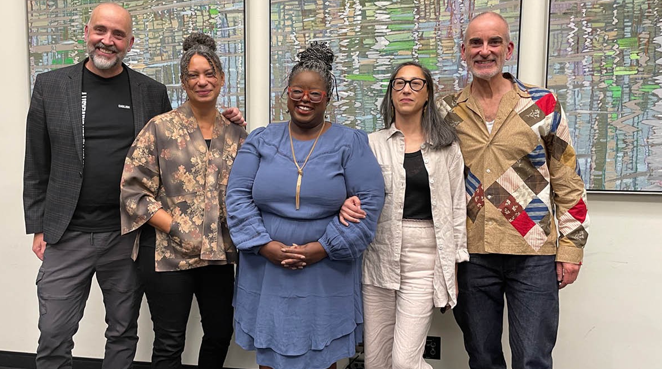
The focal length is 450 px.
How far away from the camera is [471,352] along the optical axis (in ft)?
6.07

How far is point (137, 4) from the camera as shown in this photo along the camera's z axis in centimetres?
241

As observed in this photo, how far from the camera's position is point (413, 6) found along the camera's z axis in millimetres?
2214

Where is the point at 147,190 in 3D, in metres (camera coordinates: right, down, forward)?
(-0.74, 0.03, 1.79)

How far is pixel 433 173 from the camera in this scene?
1.71m

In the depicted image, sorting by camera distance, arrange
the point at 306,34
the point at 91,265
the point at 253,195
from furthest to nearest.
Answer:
the point at 306,34
the point at 91,265
the point at 253,195

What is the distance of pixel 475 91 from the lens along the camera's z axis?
185cm

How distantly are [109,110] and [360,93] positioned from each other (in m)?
1.17

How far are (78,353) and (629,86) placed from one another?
3.22 meters

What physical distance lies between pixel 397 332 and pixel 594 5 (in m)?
1.73

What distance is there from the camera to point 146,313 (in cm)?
251

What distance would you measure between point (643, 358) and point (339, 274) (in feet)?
5.46

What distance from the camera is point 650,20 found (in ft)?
6.66

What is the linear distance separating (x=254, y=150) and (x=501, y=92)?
101 centimetres

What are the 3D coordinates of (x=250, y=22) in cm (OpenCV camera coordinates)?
(-43, -86, 236)

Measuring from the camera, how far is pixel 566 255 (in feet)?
5.66

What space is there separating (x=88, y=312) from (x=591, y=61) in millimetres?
2955

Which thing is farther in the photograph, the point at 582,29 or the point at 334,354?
the point at 582,29

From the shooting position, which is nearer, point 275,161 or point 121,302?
point 275,161

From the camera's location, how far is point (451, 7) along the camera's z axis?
2.19 metres

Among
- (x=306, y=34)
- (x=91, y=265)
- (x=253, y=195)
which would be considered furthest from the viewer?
(x=306, y=34)

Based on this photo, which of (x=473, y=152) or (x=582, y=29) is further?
(x=582, y=29)

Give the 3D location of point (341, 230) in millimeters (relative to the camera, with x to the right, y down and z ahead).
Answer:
(37, 161, 1575)
